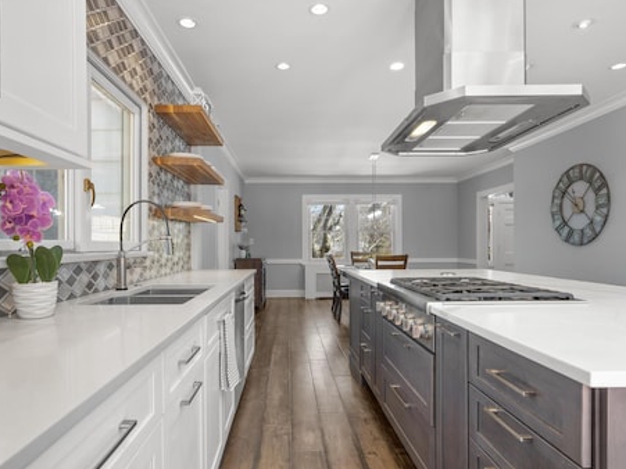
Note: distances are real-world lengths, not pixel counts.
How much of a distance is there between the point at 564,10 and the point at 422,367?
8.05ft

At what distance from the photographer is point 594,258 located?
14.4ft

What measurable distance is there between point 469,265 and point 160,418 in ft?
27.1

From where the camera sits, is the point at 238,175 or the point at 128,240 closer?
the point at 128,240

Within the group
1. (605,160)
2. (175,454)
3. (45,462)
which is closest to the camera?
(45,462)

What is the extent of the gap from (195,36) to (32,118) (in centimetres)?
223

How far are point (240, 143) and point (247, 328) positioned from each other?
3.33 m

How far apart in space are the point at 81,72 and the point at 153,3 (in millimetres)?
1618

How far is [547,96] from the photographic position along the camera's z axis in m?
1.85

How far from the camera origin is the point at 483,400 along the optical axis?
4.00 ft

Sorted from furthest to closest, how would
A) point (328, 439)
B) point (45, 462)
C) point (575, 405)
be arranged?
point (328, 439) → point (575, 405) → point (45, 462)

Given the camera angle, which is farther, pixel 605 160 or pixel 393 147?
pixel 605 160

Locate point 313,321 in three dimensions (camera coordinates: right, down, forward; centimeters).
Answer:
(-1, 127, 574)

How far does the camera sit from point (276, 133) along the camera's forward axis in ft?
17.2

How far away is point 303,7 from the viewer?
2472 millimetres

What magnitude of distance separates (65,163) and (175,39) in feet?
7.06

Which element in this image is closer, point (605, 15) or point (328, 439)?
point (328, 439)

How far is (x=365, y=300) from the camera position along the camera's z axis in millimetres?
2990

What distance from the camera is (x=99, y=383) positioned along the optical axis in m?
0.67

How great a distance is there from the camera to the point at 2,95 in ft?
2.51

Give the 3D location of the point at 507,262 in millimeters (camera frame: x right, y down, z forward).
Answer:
(3625, 544, 7576)

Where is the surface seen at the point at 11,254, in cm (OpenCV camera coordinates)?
(-99, 7, 125)

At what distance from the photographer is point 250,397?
2836 mm
